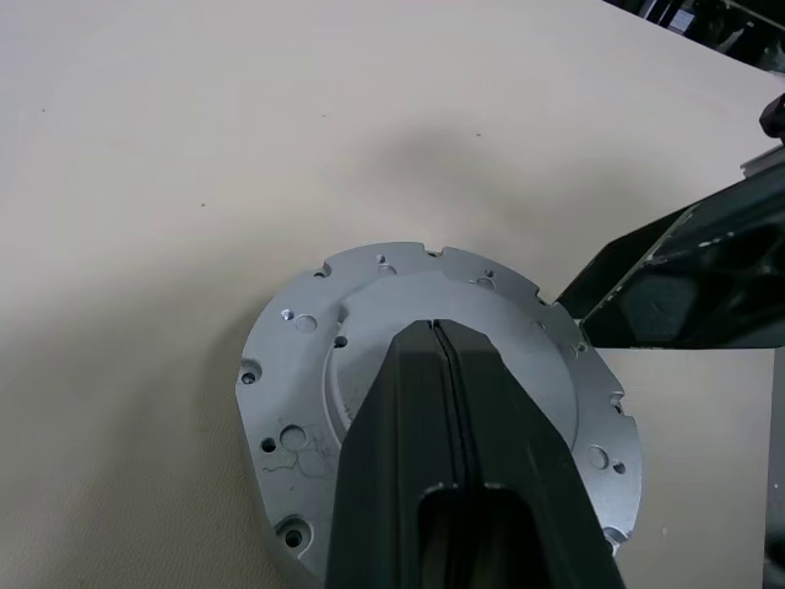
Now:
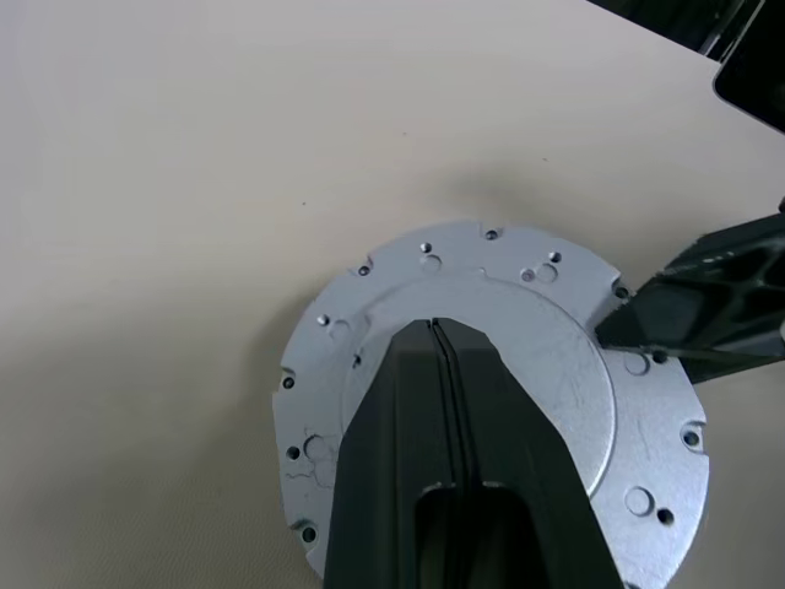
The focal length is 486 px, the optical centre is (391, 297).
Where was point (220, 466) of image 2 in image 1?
[125, 534]
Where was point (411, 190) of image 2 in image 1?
[341, 184]
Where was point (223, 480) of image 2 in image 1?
[129, 550]
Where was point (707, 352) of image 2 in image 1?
moved
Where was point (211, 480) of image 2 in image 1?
[114, 552]
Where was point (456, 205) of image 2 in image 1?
[392, 197]
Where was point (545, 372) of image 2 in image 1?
hidden
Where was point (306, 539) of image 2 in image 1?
on the gripper
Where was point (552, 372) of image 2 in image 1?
hidden
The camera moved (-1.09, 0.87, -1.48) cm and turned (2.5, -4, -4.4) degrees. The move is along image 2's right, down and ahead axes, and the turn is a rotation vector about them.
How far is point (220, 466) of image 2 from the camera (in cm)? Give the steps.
Match in image 1: (125, 534)
Lens distortion: small
With the camera's turn undone = (125, 534) rotated by (-2.5, 4, 4.4) degrees = (145, 532)
Shift in x = 145 − 220 = -75 px
Pixels from centre = 145 − 391 = -246 px
Depth = (focal length × move right − pixels from centre × move ahead) / shift = (486 × (-1.09) − (-246) × (-1.48)) / (-75) = (-529.74 − 364.08) / (-75) = -893.82 / (-75) = 11.9 cm
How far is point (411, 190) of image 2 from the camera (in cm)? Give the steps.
Match in image 1: (341, 184)
Lens distortion: small
With the camera's turn undone = (341, 184) rotated by (-2.5, 4, 4.4) degrees = (383, 204)
Shift in x = 383 − 411 = -28 px
Pixels from centre = 383 − 391 = -8 px
Depth = (focal length × move right − pixels from centre × move ahead) / shift = (486 × (-1.09) − (-8) × (-1.48)) / (-28) = (-529.74 − 11.84) / (-28) = -541.58 / (-28) = 19.3 cm
